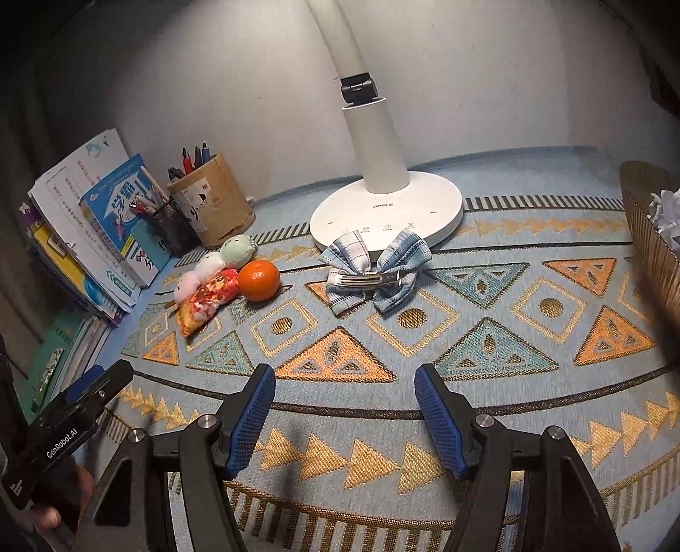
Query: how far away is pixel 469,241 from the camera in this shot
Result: 198 millimeters
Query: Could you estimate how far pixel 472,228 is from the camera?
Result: 208 millimeters
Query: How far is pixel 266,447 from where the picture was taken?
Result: 137 millimeters
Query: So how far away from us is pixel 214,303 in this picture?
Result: 235 millimeters
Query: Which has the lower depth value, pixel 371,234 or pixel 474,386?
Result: pixel 474,386
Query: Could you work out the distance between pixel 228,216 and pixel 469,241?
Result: 303 millimeters
